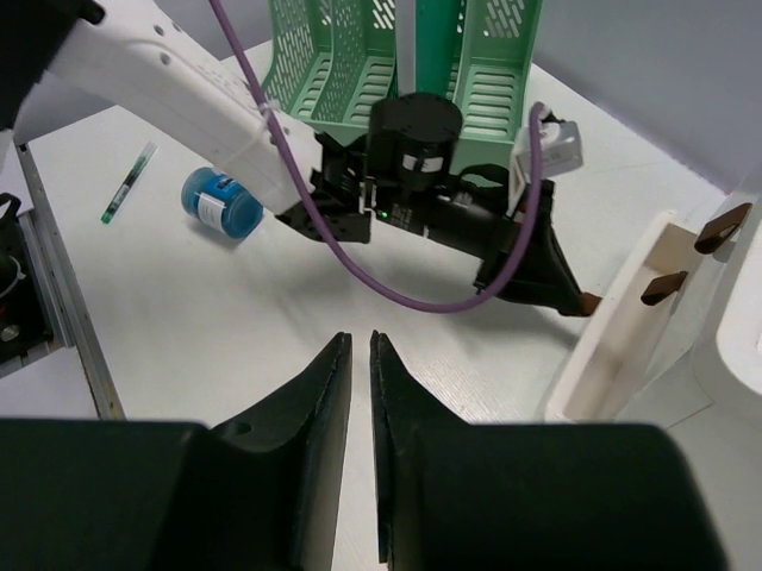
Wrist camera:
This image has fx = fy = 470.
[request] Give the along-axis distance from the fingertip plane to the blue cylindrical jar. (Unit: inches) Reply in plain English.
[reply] 12.9 inches from the fingertips.
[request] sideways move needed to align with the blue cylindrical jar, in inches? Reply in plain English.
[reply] Close to 7.1 inches left.
